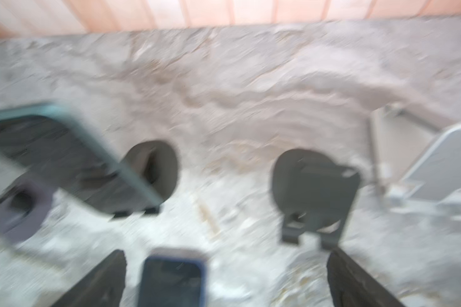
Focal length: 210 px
After a left-right mirror of this image, would the teal phone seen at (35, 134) sit in the right or left half? Answer: right
If a hook dragged the teal phone horizontally until it reached the nearer side edge of the picture, would it move left or right? Answer: left
If the camera pans left, does the white stand seen at (440, 158) leave the frame later or earlier than whatever is at the centre right now? Answer: earlier
If I push the white stand seen at (440, 158) from its left side, will it move away from the centre or toward the centre of the photo? Answer: away from the centre
